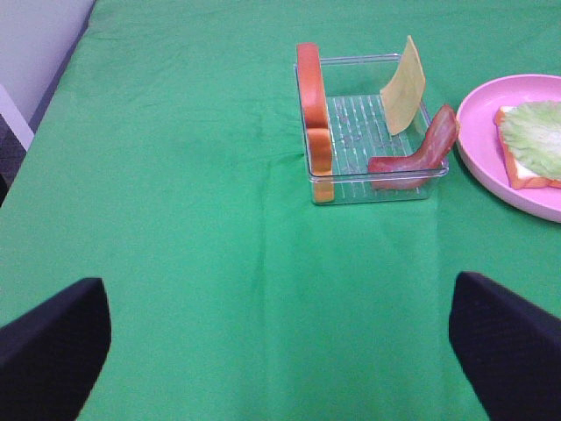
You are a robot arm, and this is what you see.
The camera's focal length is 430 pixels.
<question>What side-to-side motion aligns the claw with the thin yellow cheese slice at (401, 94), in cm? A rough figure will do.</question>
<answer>Right: 15cm.</answer>
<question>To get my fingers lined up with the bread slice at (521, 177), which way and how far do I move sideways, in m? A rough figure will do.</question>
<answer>Right: 0.24m.</answer>
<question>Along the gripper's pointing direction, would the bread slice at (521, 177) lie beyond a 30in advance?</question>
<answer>No.</answer>
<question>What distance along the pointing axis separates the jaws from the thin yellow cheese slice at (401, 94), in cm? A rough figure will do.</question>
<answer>Approximately 40cm.</answer>
